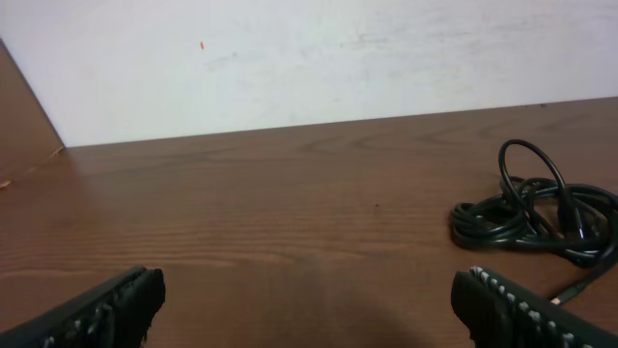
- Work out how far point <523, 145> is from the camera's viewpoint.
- It's roughly 0.451 m from the lens.
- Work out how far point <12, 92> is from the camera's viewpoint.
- It's roughly 0.563 m from the lens.
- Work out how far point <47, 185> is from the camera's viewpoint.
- It's roughly 0.533 m from the lens.
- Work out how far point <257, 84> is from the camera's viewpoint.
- It's roughly 0.584 m from the lens.
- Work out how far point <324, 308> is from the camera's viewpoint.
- It's roughly 0.277 m from the lens.
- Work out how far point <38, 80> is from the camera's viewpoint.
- It's roughly 0.589 m from the lens.
